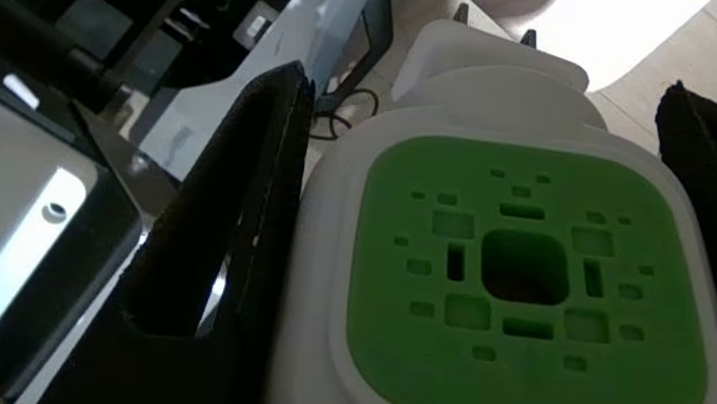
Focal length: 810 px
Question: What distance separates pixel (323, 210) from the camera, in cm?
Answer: 8.9 centimeters

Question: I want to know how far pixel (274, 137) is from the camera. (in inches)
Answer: 4.1 inches

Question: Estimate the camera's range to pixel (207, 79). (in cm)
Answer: 104.2 centimeters

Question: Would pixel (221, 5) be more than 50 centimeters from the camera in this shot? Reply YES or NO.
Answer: YES

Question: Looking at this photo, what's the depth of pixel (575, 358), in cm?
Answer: 7.6 centimeters

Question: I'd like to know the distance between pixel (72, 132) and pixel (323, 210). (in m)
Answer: 0.328 meters

